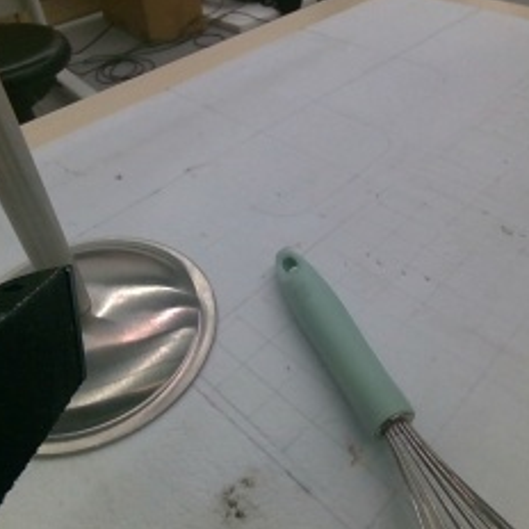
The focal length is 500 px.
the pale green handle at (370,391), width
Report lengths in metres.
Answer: That'd be about 0.022 metres.
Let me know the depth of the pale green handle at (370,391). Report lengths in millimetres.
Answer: It's about 214 millimetres away.
